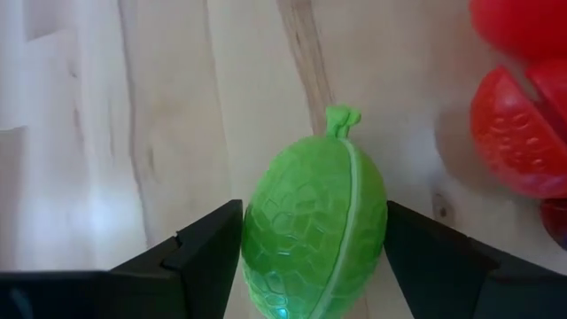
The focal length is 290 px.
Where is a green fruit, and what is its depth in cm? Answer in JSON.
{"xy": [315, 216], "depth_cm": 8.8}
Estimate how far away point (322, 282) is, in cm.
8.5
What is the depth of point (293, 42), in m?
0.140
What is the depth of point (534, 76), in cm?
8.0
